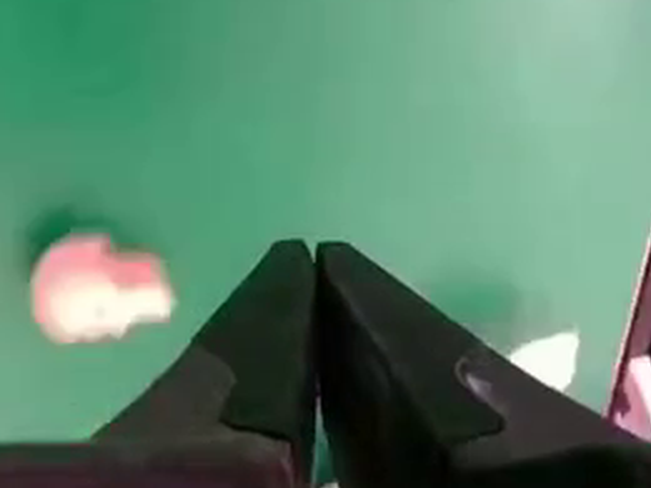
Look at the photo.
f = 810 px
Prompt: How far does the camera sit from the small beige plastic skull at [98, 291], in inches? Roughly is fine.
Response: Its depth is about 5 inches.

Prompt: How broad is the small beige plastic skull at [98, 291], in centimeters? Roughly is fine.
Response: About 2 centimeters, judging by the image.

